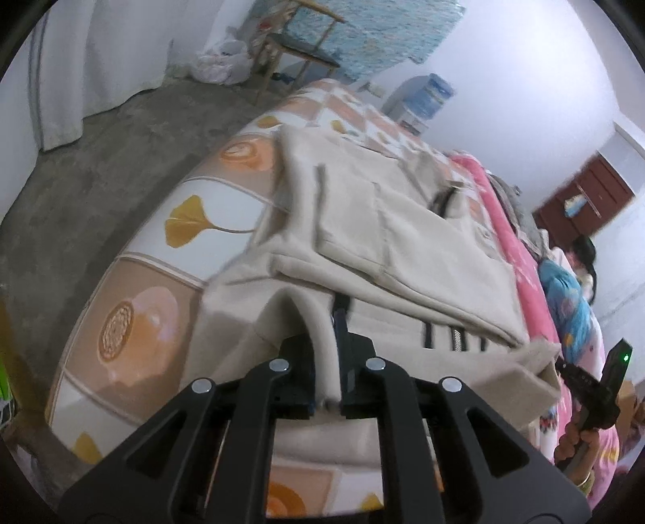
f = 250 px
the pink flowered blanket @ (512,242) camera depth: 54.6 centimetres
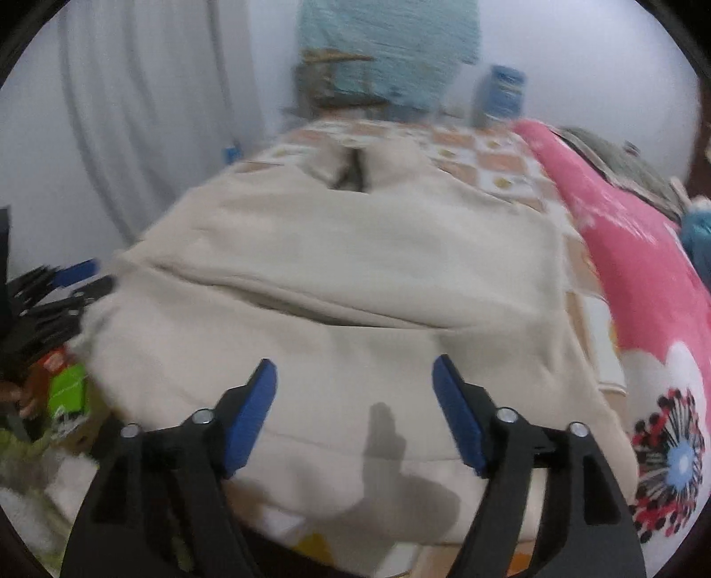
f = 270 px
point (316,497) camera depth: 11.2 centimetres
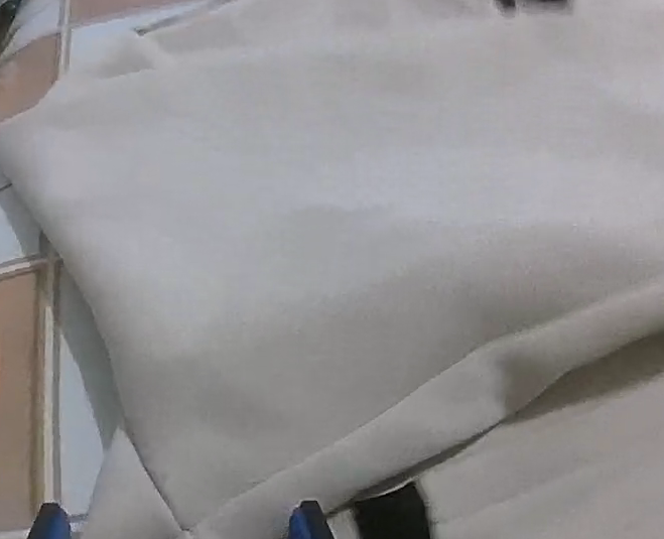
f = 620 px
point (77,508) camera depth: 13.8 centimetres
